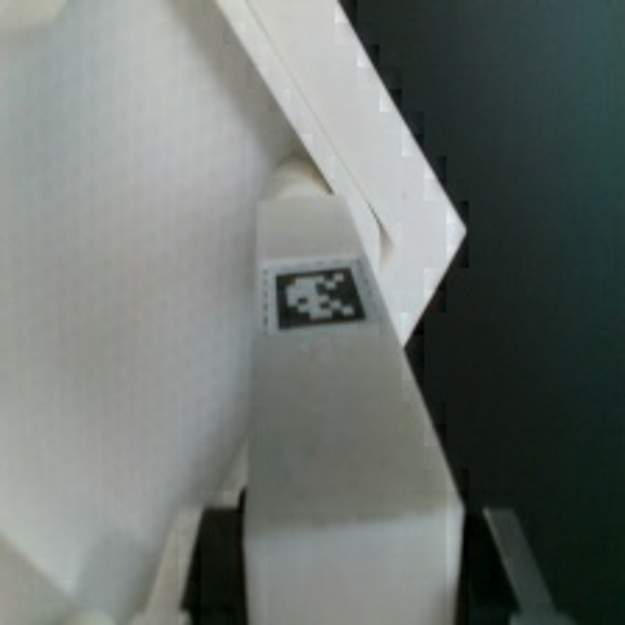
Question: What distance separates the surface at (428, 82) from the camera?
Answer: about 18.5 centimetres

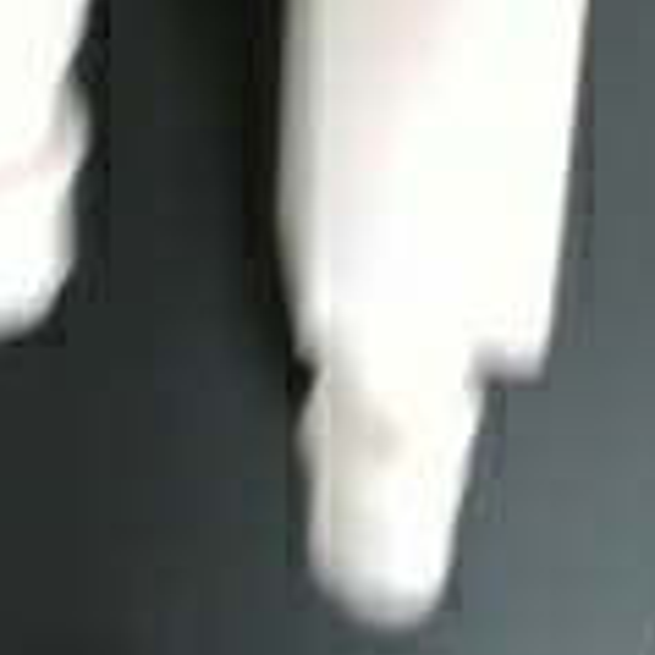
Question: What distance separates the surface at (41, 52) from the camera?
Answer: about 10.7 centimetres

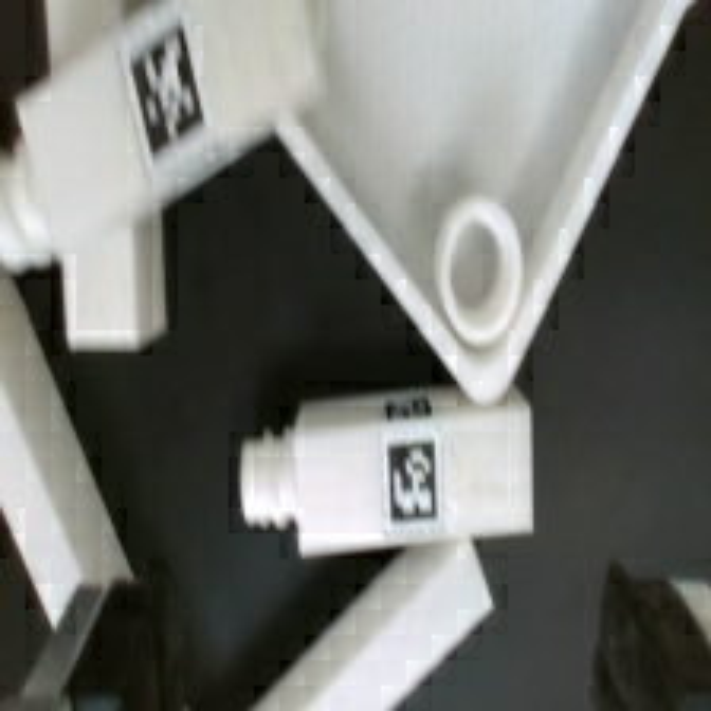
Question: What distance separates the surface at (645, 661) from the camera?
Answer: about 7.3 centimetres

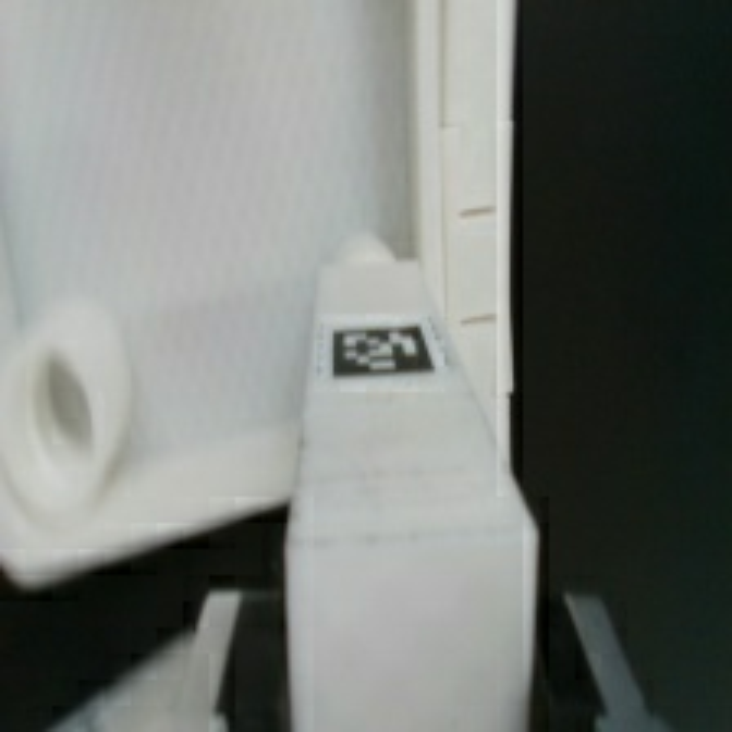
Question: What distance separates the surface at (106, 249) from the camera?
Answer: about 18.3 centimetres

